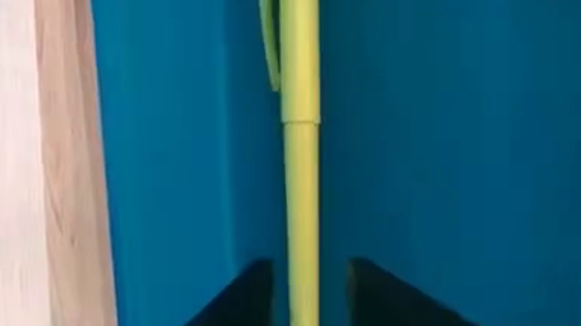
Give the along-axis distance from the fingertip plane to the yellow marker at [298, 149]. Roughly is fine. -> About 3 cm.
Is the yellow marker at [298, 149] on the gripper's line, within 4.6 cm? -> yes
